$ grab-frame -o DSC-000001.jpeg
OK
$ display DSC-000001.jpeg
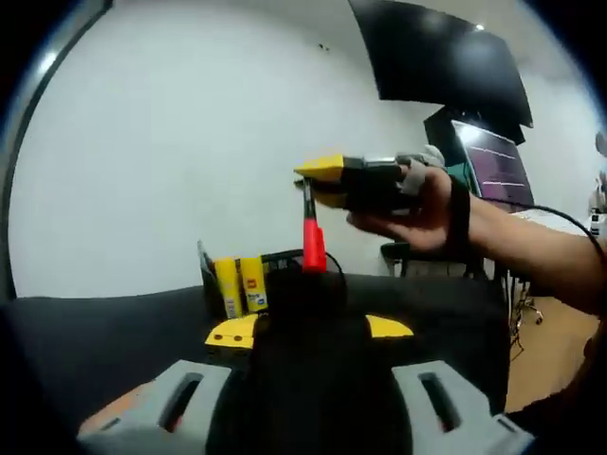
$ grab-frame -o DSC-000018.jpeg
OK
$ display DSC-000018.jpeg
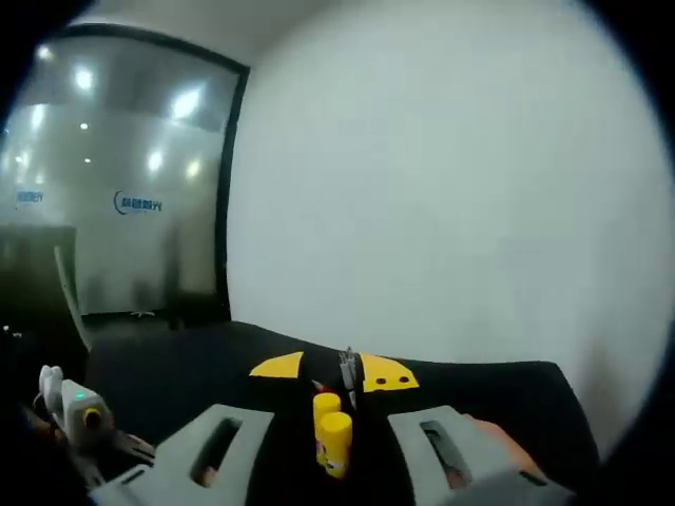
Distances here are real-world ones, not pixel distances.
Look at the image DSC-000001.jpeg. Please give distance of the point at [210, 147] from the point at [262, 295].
Somewhere around 54.9 cm.
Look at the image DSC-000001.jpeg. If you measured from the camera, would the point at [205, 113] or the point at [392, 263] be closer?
It's the point at [205, 113].
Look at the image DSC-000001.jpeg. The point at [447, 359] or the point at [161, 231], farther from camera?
It's the point at [161, 231].
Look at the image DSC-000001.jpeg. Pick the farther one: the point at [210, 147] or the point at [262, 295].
The point at [210, 147] is the more distant one.
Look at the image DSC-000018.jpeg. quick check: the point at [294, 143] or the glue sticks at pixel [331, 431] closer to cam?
The glue sticks at pixel [331, 431] are closer.
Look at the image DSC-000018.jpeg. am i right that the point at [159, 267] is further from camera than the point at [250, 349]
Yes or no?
Yes
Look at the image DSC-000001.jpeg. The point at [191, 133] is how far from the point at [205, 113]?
roughly 9.9 cm
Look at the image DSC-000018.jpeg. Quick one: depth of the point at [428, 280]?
It's roughly 47.7 cm from the lens.
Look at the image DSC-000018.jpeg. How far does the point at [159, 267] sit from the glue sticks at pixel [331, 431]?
About 95.3 cm apart.
